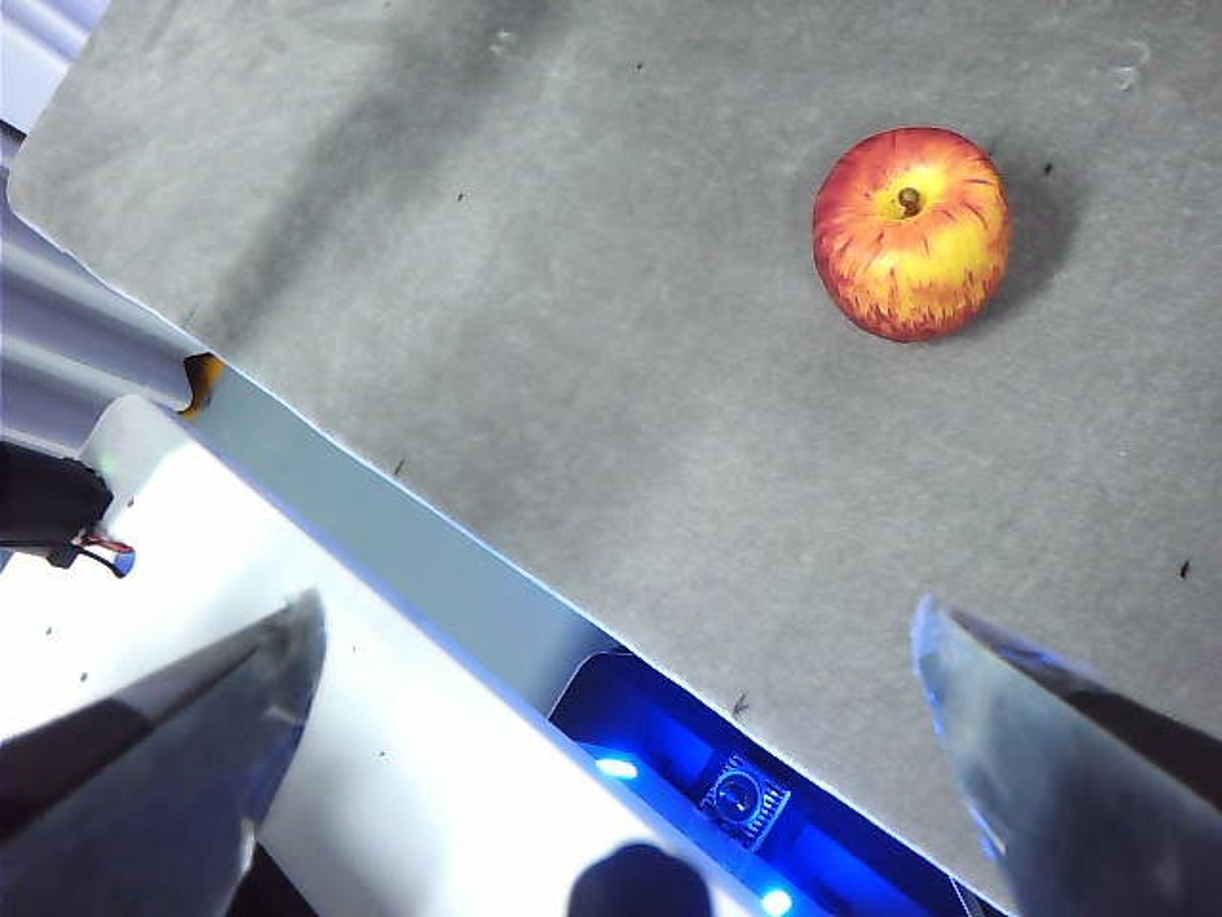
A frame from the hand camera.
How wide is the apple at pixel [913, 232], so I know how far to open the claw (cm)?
6.7 cm
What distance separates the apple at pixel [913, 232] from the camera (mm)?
297 mm
